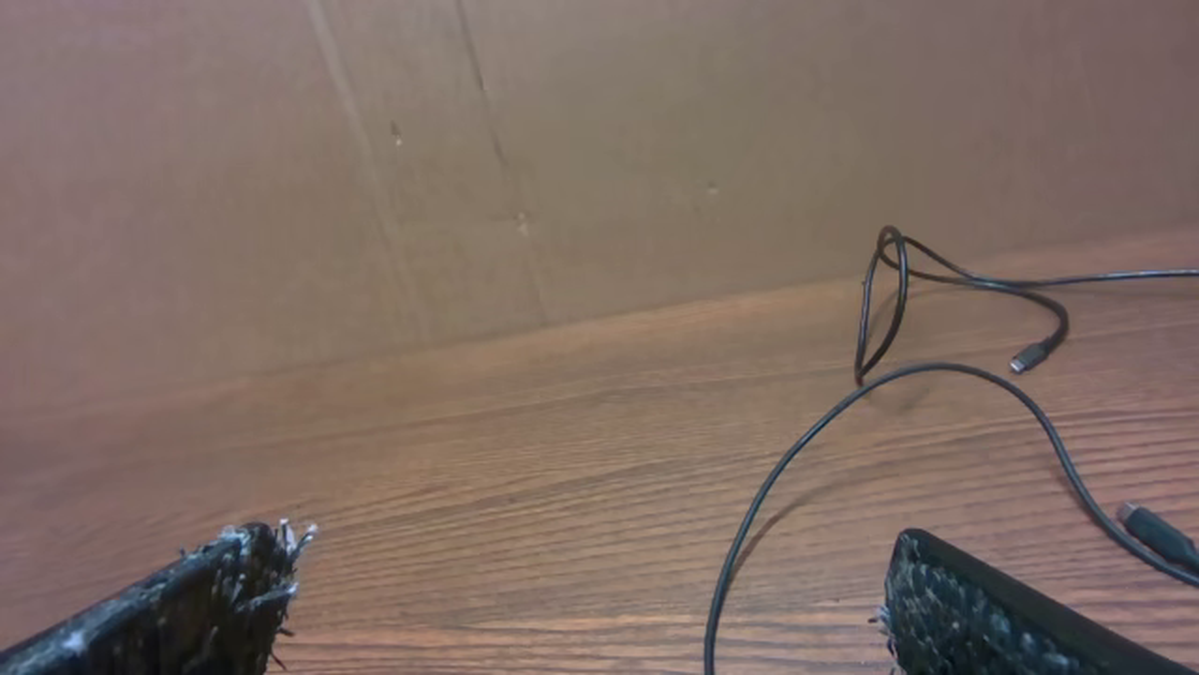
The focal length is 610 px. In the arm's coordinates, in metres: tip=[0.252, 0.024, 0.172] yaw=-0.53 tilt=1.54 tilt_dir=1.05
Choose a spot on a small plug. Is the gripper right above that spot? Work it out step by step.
Small plug: pixel (1147, 525)
Spot straight below the gripper: below the image
Offset right in the image ≈ 0.212 m
Offset up in the image ≈ 0.138 m
Image right, in the arm's axes = (cos(yaw), sin(yaw)) = (cos(-0.53), sin(-0.53)) = (0.863, -0.506)
Image up, in the arm's axes = (-sin(yaw), cos(yaw)) = (0.506, 0.863)
Move = offset right * image right + offset up * image up = 0.212 * (0.863, -0.506) + 0.138 * (0.506, 0.863) = (0.253, 0.012) m
Target = tip + move = (0.252, 0.024) + (0.253, 0.012) = (0.505, 0.036) m
Distance to move = sqrt(0.253^2 + 0.012^2) = 0.253 m
Lined up (within 0.02 m)? 0.253 >= 0.02, so no
